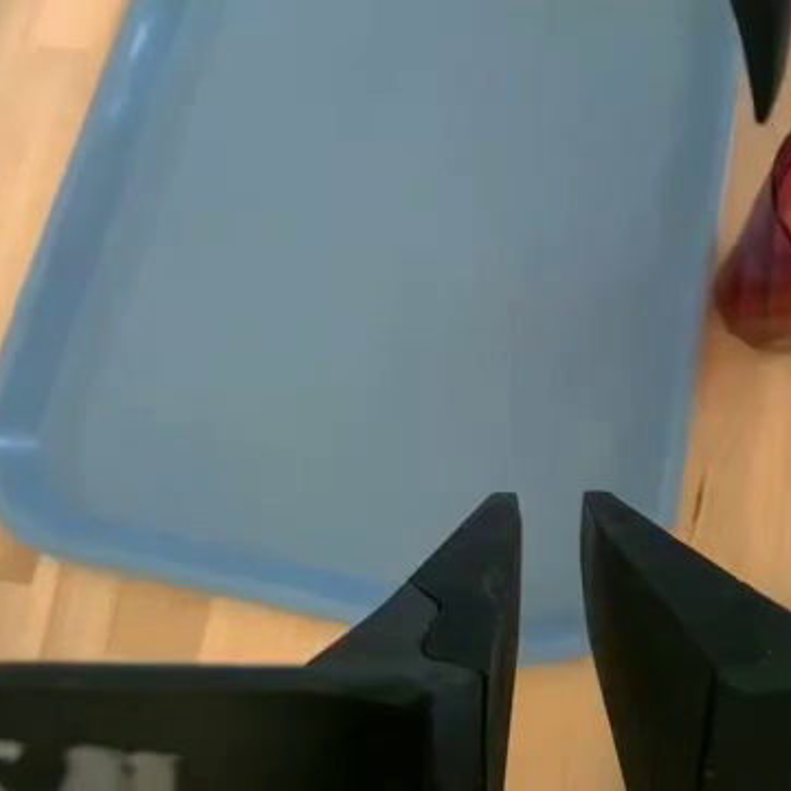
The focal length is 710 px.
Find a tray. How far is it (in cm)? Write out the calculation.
Position in the image: (357, 328)
Opposite edges: (41, 246), (698, 341)
Size in the image = √((698 - 41)² + (341 - 246)²) = 664 px
Actual size ≈ 35.9 cm
Depth = focal length · actual size / size in the image = 710 · 35.9 / 664 = 38.4 cm
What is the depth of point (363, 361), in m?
0.380
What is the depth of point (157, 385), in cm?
37.7
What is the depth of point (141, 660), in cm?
35.5
